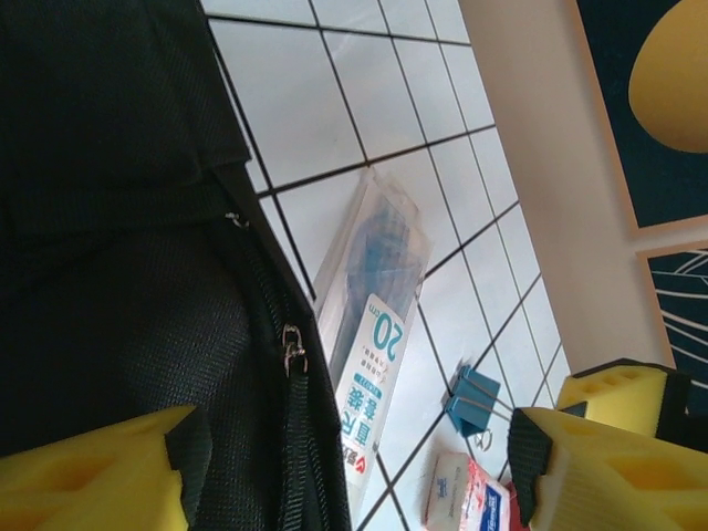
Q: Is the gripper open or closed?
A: The gripper is open.
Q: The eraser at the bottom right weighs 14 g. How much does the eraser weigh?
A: The eraser weighs 14 g.
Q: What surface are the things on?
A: White tiles with dark grout lines
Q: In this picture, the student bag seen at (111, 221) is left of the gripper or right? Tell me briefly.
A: The student bag seen at (111, 221)? left.
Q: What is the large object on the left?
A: A black fabric bag with a zipper
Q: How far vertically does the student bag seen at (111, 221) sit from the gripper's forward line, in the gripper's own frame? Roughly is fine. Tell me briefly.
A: Looks like 29 millimeters up.
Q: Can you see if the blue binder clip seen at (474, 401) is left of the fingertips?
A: no
